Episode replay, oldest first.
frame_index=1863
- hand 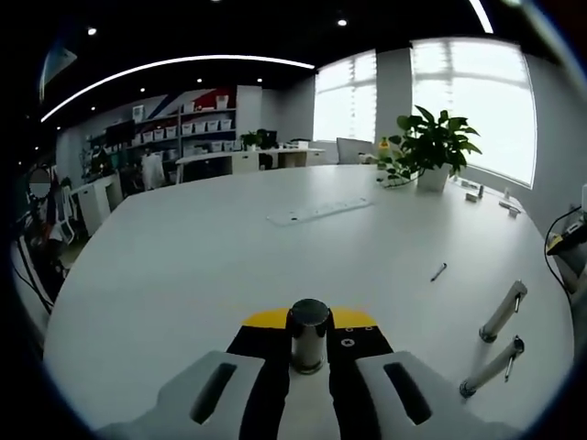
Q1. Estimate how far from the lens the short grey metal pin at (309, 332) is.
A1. 0.092 m.

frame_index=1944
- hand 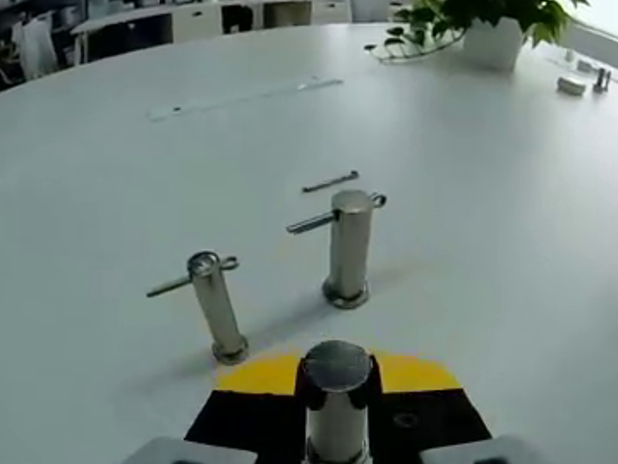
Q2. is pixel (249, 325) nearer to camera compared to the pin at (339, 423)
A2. No.

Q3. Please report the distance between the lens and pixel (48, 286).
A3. 0.202 m.

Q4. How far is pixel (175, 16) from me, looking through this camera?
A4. 2.280 m.

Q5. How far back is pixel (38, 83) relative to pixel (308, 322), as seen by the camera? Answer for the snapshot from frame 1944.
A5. 0.475 m.

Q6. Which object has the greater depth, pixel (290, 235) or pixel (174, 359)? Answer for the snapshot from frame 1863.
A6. Pixel (290, 235).

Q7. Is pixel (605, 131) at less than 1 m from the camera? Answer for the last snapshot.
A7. Yes.

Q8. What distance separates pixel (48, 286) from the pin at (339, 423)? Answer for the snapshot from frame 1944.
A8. 0.213 m.

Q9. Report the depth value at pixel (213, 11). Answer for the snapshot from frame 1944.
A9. 2.369 m.

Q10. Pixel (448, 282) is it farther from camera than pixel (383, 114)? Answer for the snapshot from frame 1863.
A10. No.

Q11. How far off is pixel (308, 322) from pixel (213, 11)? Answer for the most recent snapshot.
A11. 2.885 m.

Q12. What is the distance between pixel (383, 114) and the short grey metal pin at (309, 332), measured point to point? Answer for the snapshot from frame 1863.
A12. 3.077 m.

